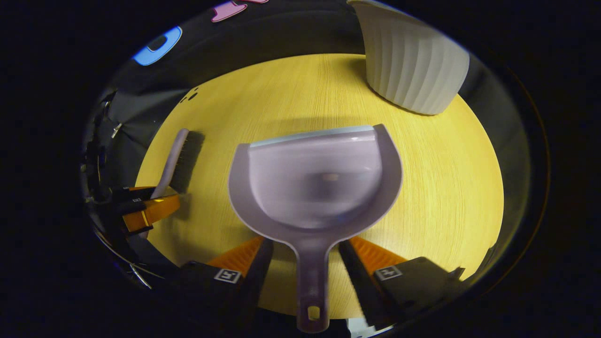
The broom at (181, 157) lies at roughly 11 inches from the camera.
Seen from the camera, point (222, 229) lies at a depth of 8 inches.
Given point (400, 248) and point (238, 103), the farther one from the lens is point (238, 103).
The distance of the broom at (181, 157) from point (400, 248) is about 19 inches.
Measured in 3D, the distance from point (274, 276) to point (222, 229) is 5 inches.
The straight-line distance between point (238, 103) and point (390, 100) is 13 inches.
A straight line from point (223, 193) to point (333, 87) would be 13 inches long.
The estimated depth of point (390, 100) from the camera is 8 inches.
